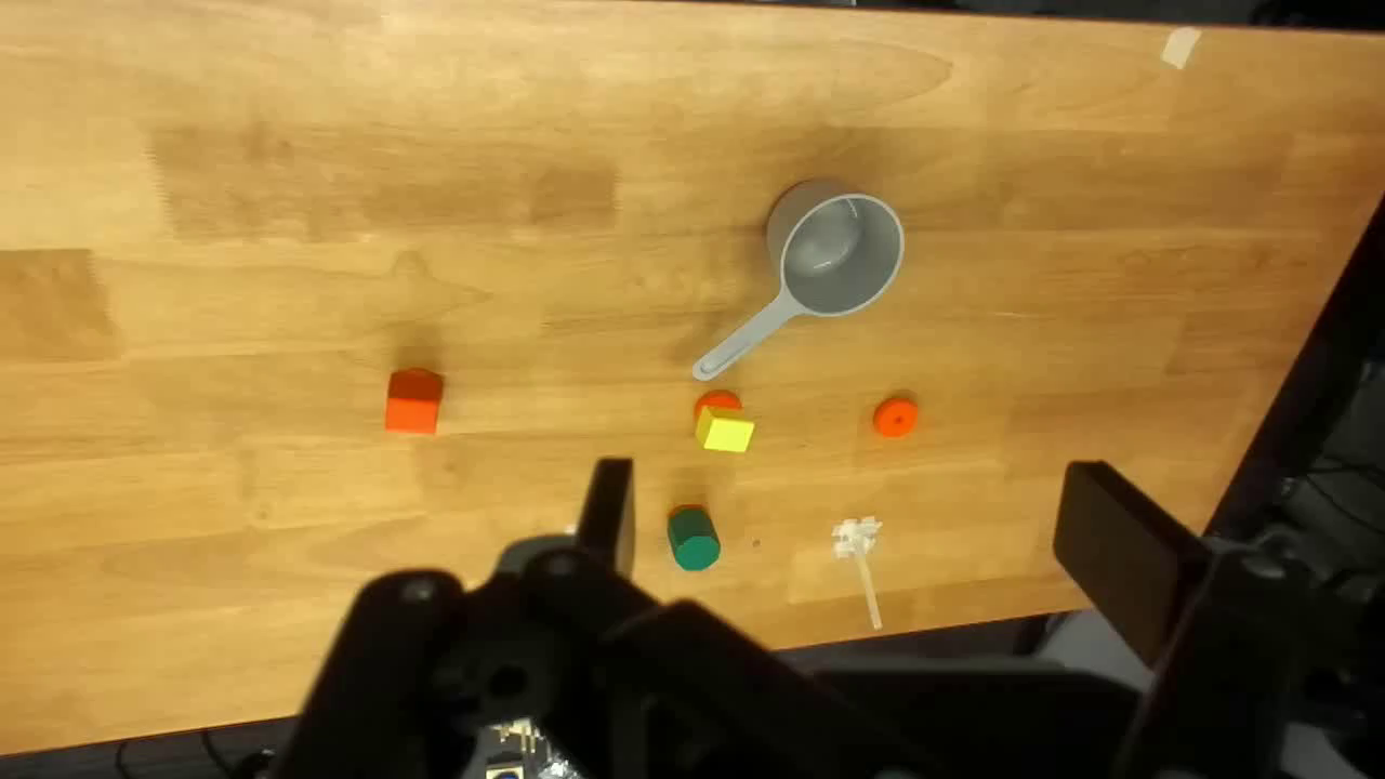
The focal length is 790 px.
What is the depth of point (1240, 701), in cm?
8.2
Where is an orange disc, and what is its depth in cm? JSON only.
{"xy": [896, 412], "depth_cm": 66.9}
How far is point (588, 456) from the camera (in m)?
0.637
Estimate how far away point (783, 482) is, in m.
0.698
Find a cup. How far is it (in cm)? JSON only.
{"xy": [834, 230], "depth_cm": 57.4}
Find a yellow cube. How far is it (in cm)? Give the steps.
Position in the image: (723, 425)
Endpoints: (697, 426), (752, 433)
Apparent size = √((752 - 697)² + (433 - 426)²) = 55 px
Real size ≈ 4.2 cm
Distance = focal length · real size / apparent size = 790 · 4.2 / 55 = 60.3 cm
